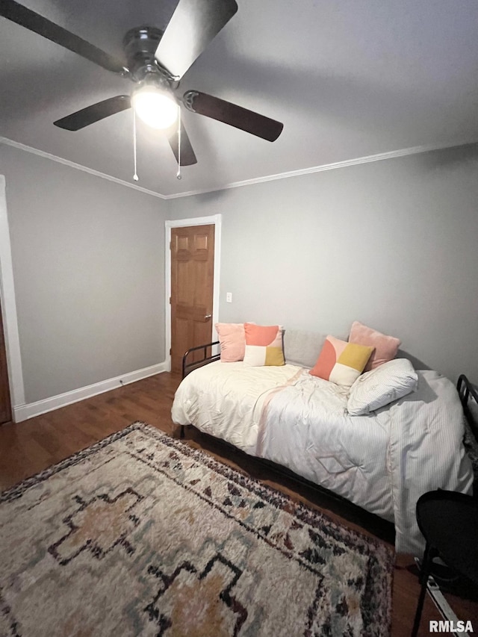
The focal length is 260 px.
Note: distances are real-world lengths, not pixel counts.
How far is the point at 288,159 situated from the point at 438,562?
3000mm

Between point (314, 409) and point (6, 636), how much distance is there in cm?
172

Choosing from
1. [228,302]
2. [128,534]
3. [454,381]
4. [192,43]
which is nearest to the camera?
[192,43]

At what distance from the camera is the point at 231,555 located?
135cm

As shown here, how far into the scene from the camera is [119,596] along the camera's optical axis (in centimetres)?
116

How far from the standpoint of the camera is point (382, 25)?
3.51ft

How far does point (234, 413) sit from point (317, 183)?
2322 mm

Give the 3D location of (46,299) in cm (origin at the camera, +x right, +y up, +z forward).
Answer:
(-194, 20, 258)

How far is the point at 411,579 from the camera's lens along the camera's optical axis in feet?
4.26

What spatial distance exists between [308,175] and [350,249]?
88 centimetres

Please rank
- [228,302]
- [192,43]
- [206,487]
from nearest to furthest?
[192,43]
[206,487]
[228,302]

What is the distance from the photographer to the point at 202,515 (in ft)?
5.13

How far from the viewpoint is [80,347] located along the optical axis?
2.91 metres

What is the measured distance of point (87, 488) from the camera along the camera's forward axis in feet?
5.65

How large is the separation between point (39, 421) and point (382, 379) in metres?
3.07

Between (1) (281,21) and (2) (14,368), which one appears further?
(2) (14,368)

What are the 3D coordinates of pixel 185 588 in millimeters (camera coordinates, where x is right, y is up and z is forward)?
(-252, -1274, 1207)

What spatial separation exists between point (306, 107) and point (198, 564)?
269 centimetres

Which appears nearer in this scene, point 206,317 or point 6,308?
point 6,308

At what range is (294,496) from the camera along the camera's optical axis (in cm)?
177

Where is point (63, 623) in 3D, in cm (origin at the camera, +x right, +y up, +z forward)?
(-73, -128, 107)

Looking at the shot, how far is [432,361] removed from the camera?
2.20m

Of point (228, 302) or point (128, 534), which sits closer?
point (128, 534)
